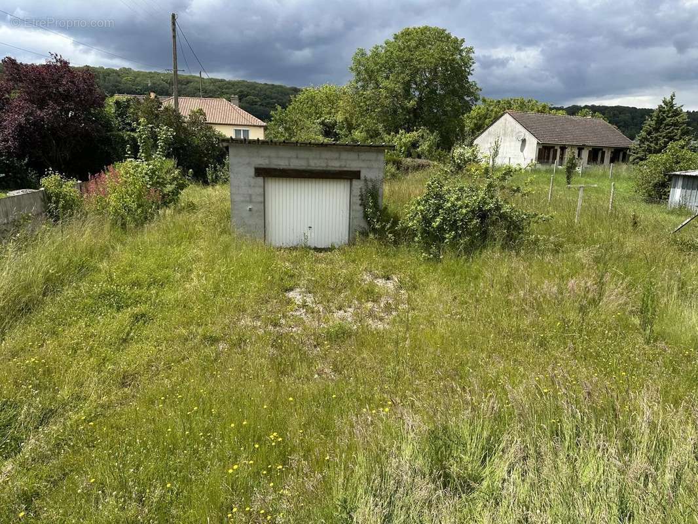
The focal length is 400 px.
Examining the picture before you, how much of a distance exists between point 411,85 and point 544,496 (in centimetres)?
3912

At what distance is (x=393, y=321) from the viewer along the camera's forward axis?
6246 mm

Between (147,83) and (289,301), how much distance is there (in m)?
51.5

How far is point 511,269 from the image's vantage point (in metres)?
7.89

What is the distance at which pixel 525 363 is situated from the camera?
4.84 metres

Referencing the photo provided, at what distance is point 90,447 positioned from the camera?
355 cm

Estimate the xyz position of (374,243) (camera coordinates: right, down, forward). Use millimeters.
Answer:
(661, -477, 10227)

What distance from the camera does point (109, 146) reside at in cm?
2000

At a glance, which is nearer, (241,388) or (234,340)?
(241,388)

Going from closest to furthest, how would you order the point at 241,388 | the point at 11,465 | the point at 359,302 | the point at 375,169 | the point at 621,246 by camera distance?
1. the point at 11,465
2. the point at 241,388
3. the point at 359,302
4. the point at 621,246
5. the point at 375,169

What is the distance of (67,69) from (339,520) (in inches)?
870

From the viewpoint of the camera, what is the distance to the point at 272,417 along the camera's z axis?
3.85m

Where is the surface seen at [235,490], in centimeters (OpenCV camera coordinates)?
(-87, 174, 305)

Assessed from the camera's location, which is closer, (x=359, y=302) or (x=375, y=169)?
(x=359, y=302)

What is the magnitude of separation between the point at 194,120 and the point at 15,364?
2092 centimetres

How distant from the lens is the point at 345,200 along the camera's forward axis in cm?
1086

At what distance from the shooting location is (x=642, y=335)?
558 centimetres

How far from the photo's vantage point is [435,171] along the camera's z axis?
13320 millimetres

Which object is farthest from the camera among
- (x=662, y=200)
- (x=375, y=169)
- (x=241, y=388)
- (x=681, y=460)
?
(x=662, y=200)

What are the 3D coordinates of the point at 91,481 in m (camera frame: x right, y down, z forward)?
(-1.97, 1.69, 3.07)

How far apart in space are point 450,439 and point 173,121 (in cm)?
2268

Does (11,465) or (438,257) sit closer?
(11,465)

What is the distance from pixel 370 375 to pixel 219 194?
1186 centimetres
